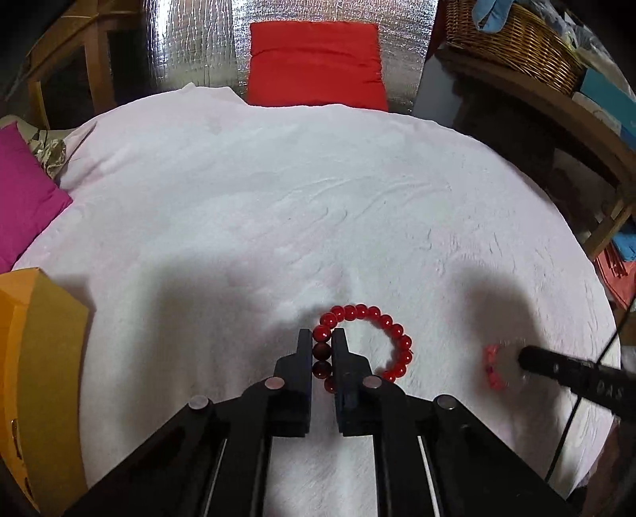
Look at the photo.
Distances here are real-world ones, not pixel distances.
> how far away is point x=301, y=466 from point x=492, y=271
distance from point x=492, y=271 to point x=301, y=466 is roughly 21.9 cm
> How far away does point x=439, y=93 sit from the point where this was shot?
The depth of point x=439, y=93 is 68.4 cm.
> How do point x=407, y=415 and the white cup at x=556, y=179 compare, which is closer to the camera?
I can't find the white cup in this picture.
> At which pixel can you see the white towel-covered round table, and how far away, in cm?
x=278, y=207, 21.1 cm
